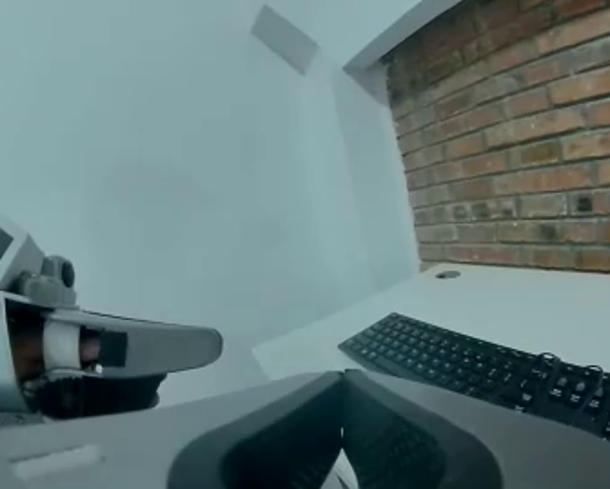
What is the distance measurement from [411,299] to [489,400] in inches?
14.67

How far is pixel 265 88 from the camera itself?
0.801 meters

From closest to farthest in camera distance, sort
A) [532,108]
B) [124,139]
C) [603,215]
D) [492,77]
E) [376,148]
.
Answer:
1. [603,215]
2. [532,108]
3. [492,77]
4. [124,139]
5. [376,148]

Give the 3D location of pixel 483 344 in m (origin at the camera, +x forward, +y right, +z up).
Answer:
(0.289, 0.220, -0.128)

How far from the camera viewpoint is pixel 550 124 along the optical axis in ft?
1.319

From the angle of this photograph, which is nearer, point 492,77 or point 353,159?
point 492,77

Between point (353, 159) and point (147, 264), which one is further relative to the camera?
point (353, 159)

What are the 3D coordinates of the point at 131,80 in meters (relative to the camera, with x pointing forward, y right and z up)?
(0.649, -0.494, 0.444)

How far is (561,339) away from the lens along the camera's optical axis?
270mm

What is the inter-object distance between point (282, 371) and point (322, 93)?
0.757 meters

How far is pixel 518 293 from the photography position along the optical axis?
43.4cm

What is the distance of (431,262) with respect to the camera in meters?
0.804

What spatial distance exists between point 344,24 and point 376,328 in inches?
32.08

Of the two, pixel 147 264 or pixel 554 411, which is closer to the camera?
pixel 554 411

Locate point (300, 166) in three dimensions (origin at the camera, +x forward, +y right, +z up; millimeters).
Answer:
(844, -17, 244)

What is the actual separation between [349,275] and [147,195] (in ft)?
2.052

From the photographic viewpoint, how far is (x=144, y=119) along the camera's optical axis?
0.671 meters

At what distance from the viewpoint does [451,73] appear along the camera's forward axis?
58.0 centimetres

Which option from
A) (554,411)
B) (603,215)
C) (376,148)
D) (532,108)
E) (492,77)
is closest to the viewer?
(554,411)

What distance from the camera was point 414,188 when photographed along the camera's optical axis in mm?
796

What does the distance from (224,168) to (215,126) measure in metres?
0.126

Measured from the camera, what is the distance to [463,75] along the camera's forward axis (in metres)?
0.551

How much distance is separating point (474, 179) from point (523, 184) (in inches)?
5.17
